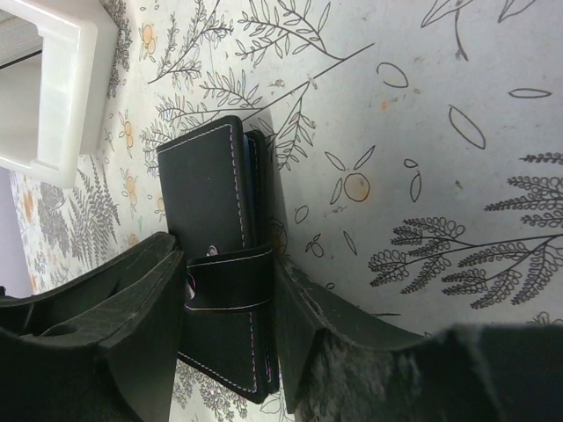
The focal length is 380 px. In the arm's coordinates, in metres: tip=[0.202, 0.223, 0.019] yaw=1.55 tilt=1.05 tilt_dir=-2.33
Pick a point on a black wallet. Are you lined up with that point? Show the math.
Black wallet: pixel (212, 160)
Where the gripper would land if lowered vertically: (228, 262)
Error right in the image: about -0.016 m
Error up in the image: about 0.038 m
Image right, in the arm's axes = (cos(yaw), sin(yaw)) = (cos(1.55), sin(1.55)) = (0.021, 1.000)
Image up, in the arm's axes = (-sin(yaw), cos(yaw)) = (-1.000, 0.021)
Move = error right * image right + error up * image up = -0.016 * (0.021, 1.000) + 0.038 * (-1.000, 0.021) = (-0.038, -0.015) m
Goal = tip + move = (0.202, 0.223) + (-0.038, -0.015) = (0.164, 0.208) m
Length of the move = sqrt((-0.038)^2 + (-0.015)^2) = 0.041 m
Lined up (within 0.02 m)? 0.041 >= 0.02, so no
